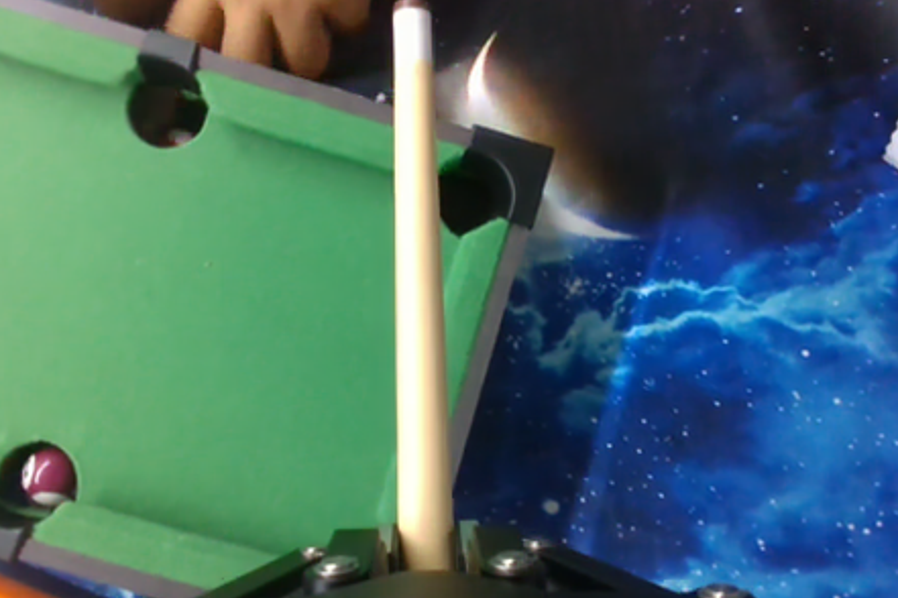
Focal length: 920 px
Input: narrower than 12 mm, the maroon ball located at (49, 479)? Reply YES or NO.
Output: NO.
